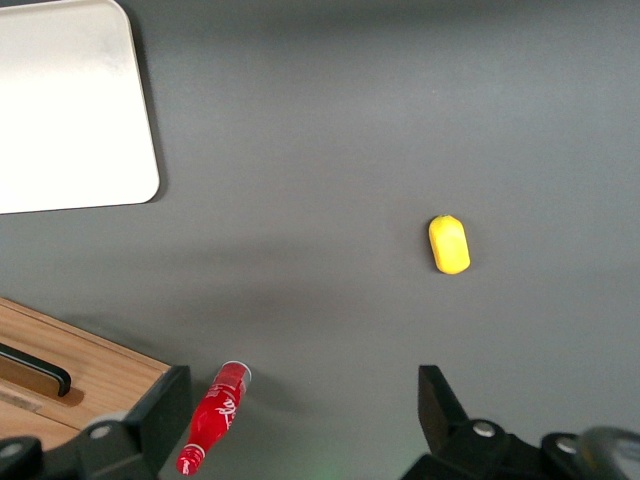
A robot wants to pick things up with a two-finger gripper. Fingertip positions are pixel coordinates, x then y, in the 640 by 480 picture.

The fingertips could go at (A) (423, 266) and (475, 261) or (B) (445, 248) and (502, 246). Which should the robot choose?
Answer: A

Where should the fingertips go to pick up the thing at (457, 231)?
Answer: [[423, 248], [468, 237]]

